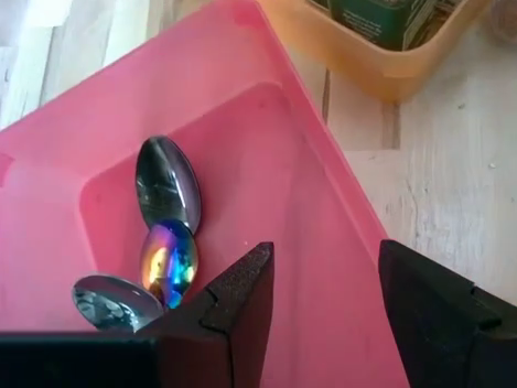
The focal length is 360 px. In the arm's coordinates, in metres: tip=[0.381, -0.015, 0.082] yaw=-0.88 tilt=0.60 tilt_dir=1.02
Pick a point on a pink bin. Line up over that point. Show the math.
Pink bin: at (301, 190)
Going straight down, the gripper lands at: (350, 262)
Gap right in the image ≈ -0.027 m
Gap up in the image ≈ 0.043 m
Image right, in the arm's axes = (cos(yaw), sin(yaw)) = (cos(-0.88), sin(-0.88)) = (0.637, -0.771)
Image up, in the arm's axes = (-sin(yaw), cos(yaw)) = (0.771, 0.637)
Move = gap right × image right + gap up × image up = -0.027 × (0.637, -0.771) + 0.043 × (0.771, 0.637) = (0.016, 0.048) m
Target = tip + move = (0.381, -0.015) + (0.016, 0.048) = (0.397, 0.033) m
Distance to move = √(0.016² + 0.048²) = 0.051 m
Lined up to begin with (within 0.02 m)? 0.051 ≥ 0.02, so no
